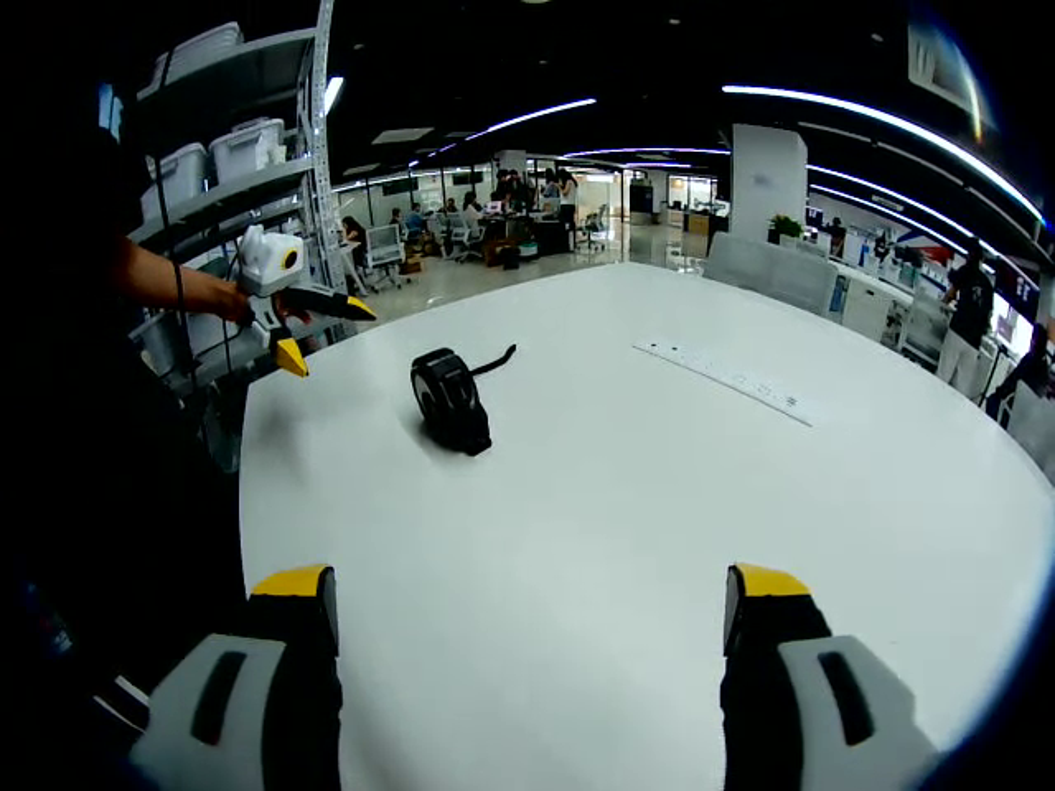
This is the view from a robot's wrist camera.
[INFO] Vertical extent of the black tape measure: 82 mm
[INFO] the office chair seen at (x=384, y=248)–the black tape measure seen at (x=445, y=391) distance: 4037 mm
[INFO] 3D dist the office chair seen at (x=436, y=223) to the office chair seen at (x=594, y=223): 2606 mm
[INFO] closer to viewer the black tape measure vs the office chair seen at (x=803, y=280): the black tape measure
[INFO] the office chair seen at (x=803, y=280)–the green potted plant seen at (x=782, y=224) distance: 2690 mm
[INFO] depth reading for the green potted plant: 2360 mm
